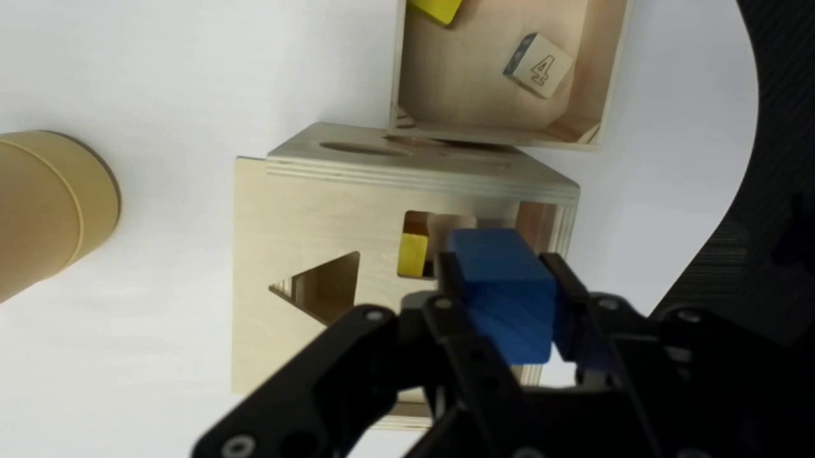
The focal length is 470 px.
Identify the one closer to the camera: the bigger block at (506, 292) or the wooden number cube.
bigger block
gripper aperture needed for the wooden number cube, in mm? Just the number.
36
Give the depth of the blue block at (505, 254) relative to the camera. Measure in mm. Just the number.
161
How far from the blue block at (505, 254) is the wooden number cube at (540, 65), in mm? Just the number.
188
